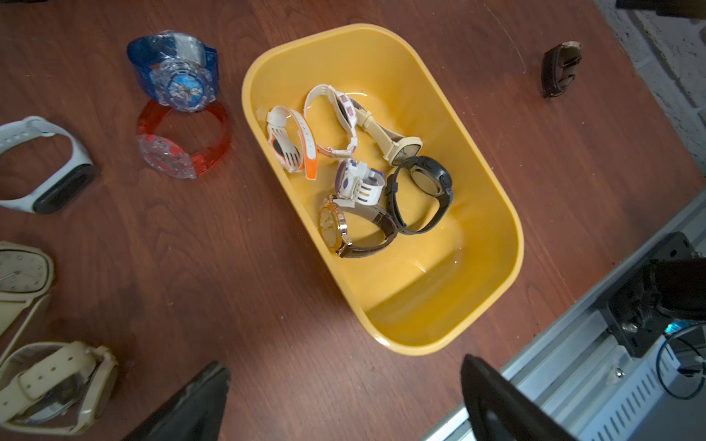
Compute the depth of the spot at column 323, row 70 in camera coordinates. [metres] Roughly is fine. 0.23
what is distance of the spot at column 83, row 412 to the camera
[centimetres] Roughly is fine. 14
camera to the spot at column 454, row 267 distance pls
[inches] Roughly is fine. 10
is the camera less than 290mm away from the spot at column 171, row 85 Yes.
